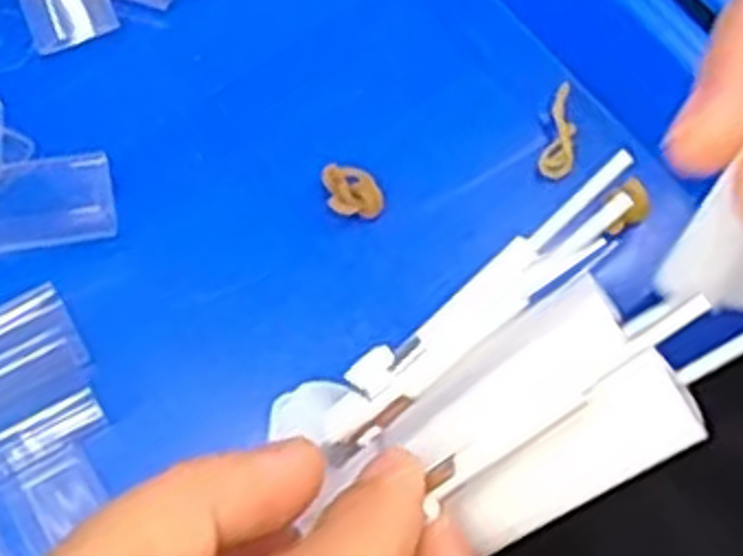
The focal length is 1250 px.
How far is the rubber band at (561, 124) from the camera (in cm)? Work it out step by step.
Edges: (570, 83), (545, 181)
Actual size ~ 2.4 cm
Apparent size = sqrt((570 - 545)**2 + (181 - 83)**2) = 101 px
Distance from the camera = focal length * actual size / apparent size = 1250 * 2.4 / 101 = 29.7 cm
